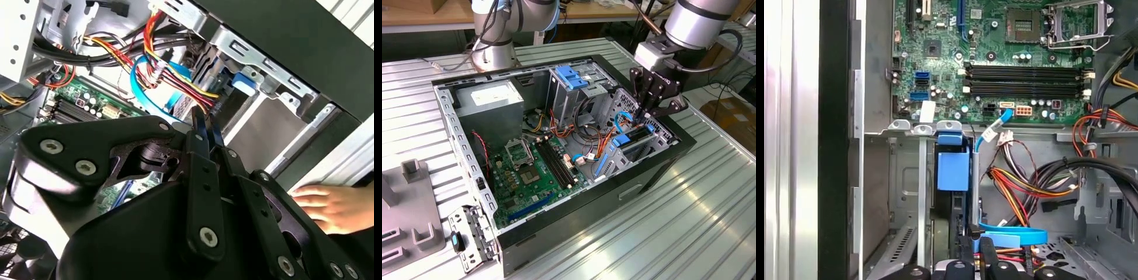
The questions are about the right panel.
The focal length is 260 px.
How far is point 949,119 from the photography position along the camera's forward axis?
316mm

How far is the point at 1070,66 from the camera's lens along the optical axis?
1.022 ft

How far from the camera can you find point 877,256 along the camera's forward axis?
241mm

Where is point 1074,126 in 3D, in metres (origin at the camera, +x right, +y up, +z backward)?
(0.143, 0.016, -0.296)

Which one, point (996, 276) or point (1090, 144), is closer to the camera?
point (996, 276)

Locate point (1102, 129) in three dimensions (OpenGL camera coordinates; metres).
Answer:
(0.170, 0.012, -0.284)

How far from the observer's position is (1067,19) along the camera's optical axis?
0.311 meters

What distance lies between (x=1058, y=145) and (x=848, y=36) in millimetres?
264

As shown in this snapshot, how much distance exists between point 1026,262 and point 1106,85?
0.236 metres

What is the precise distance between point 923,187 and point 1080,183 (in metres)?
0.177

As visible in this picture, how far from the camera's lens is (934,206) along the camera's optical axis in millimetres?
181

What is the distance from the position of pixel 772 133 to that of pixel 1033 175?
333mm

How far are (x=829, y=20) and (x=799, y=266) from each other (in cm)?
15.6

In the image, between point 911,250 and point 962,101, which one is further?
point 962,101

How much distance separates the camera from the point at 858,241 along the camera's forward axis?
0.169 meters

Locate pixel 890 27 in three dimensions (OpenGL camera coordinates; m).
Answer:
(-0.072, 0.133, -0.311)

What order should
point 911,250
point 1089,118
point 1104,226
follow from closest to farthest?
point 911,250, point 1104,226, point 1089,118

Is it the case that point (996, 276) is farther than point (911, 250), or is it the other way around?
point (911, 250)

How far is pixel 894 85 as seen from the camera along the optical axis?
31.6 centimetres

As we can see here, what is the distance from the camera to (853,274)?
168 millimetres

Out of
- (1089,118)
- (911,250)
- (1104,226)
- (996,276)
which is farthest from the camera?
(1089,118)

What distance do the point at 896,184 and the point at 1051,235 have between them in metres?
0.211

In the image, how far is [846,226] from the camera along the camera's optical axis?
163 millimetres
